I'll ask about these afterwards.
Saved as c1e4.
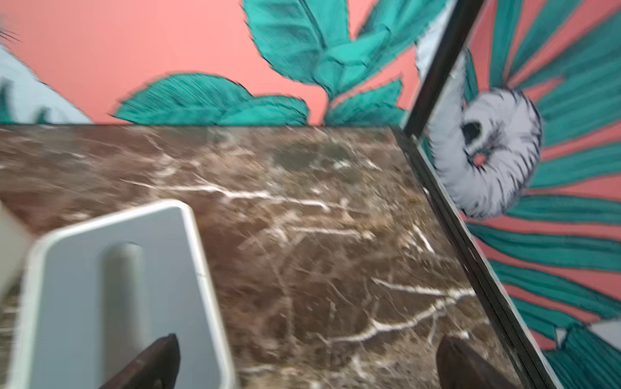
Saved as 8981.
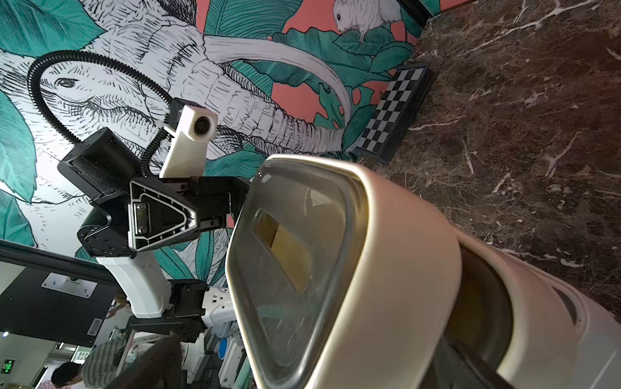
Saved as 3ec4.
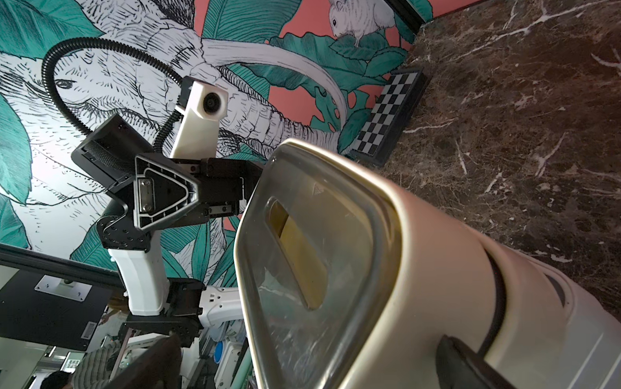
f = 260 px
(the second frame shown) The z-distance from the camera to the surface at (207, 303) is 53 centimeters.
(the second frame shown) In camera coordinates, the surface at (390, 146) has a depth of 68 centimeters.
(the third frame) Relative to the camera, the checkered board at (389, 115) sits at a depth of 71 centimeters.
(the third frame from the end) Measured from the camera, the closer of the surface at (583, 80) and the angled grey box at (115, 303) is the angled grey box at (115, 303).
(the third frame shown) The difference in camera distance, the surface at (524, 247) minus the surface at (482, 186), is -8 centimeters.
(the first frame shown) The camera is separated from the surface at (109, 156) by 37 centimeters.
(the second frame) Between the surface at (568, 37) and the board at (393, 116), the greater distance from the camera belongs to the board at (393, 116).
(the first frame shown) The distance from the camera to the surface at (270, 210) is 34 centimeters.
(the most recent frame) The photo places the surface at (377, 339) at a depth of 8 centimeters.
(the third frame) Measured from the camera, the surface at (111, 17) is 56 centimeters away.
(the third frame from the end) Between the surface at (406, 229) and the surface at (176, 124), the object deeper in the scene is the surface at (176, 124).
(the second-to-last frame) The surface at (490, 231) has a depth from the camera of 43 centimeters.
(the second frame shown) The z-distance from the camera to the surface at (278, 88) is 73 centimeters.
